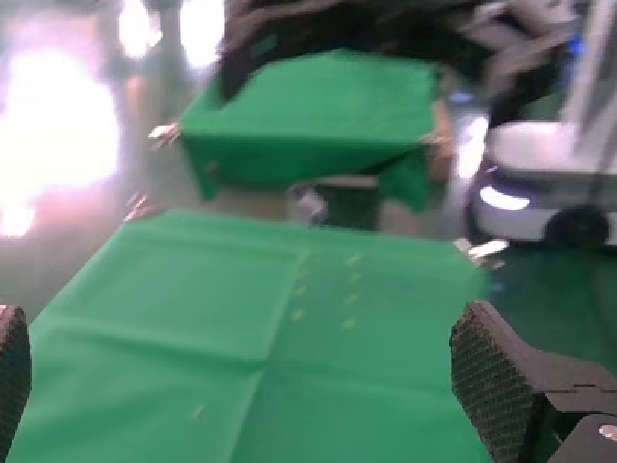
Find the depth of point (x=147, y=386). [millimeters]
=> 789 mm.
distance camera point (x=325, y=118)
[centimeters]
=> 169.8 cm.
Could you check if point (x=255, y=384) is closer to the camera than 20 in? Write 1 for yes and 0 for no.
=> 0
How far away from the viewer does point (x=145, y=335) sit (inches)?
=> 34.5 in.
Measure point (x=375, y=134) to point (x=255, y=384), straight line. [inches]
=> 37.1 in.
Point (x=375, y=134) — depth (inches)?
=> 64.3 in.
